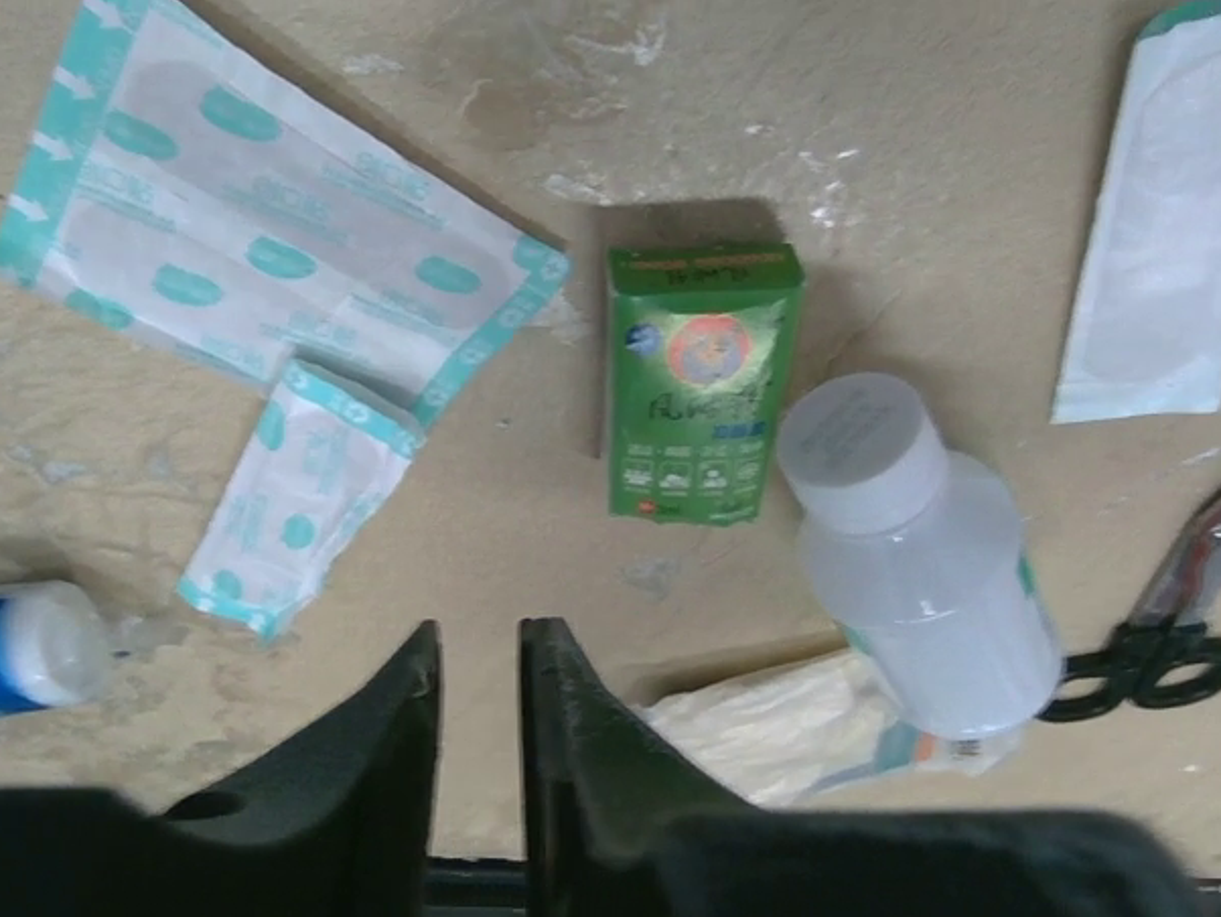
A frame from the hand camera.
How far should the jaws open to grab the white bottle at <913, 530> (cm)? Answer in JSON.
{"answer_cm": 4.3}

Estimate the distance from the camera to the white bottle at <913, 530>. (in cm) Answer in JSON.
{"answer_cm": 16.9}

